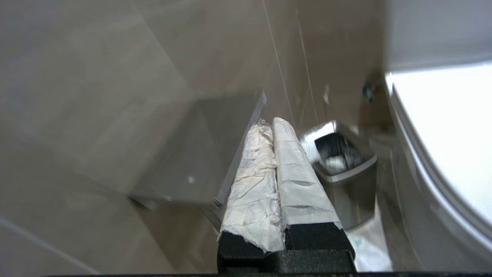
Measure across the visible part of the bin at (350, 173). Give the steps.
Physical size: about 35.6 cm
Edges: (325, 123), (372, 215)
Size in the image = sqrt((372 - 325)^2 + (215 - 123)^2) = 103 px
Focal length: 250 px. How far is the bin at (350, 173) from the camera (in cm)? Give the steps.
Distance from the camera = focal length * physical size / size in the image = 250 * 35.6 / 103 = 86.4 cm
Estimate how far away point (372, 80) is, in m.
1.010
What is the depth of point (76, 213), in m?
0.197
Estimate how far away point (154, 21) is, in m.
0.262
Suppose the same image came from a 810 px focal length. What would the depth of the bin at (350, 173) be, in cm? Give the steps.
Distance from the camera = focal length * physical size / size in the image = 810 * 35.6 / 103 = 280.0 cm
